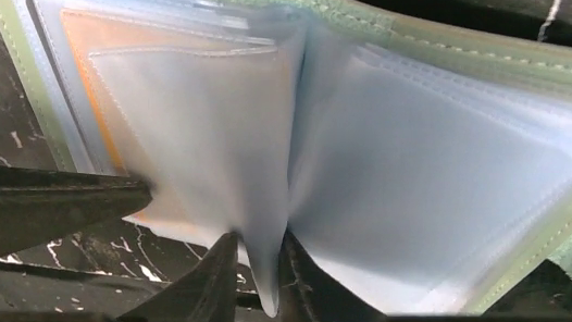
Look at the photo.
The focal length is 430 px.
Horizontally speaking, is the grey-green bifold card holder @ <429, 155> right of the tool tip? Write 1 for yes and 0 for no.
1
